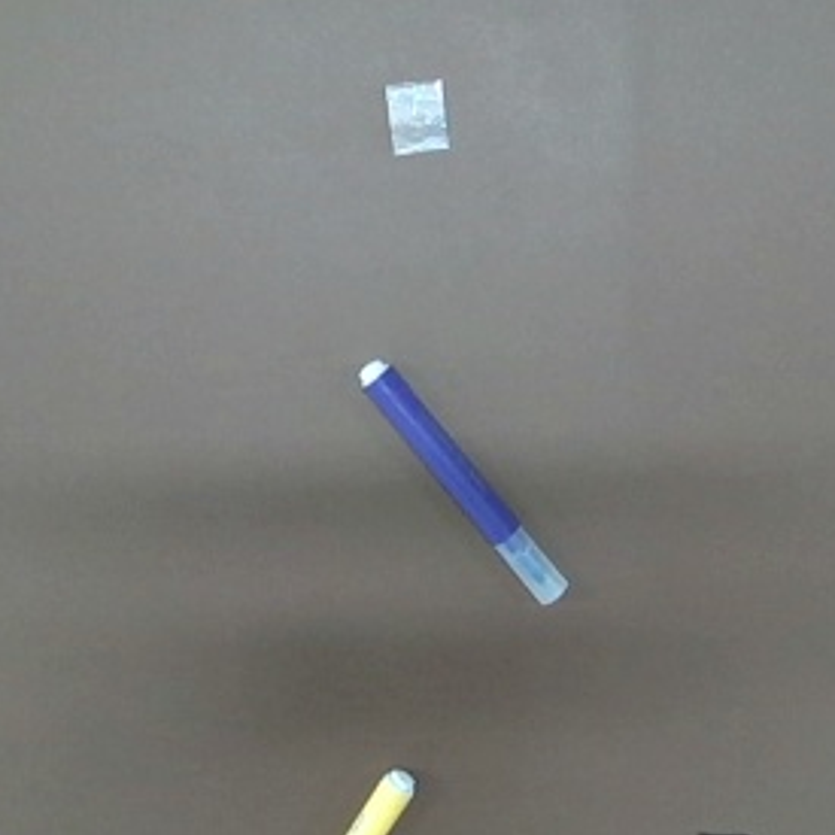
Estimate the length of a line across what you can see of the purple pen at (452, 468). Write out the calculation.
Physical size ≈ 13.3 cm
Edges: (369, 366), (557, 597)
Size in the image = √((557 - 369)² + (597 - 366)²) = 298 px
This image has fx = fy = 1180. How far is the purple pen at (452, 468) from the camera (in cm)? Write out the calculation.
Depth = focal length · physical size / size in the image = 1180 · 13.3 / 298 = 52.7 cm
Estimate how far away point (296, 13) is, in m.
0.498
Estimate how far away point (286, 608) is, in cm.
53.4
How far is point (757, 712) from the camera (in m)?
0.535
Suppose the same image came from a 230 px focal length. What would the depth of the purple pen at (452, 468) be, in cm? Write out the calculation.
Depth = focal length · physical size / size in the image = 230 · 13.3 / 298 = 10.3 cm
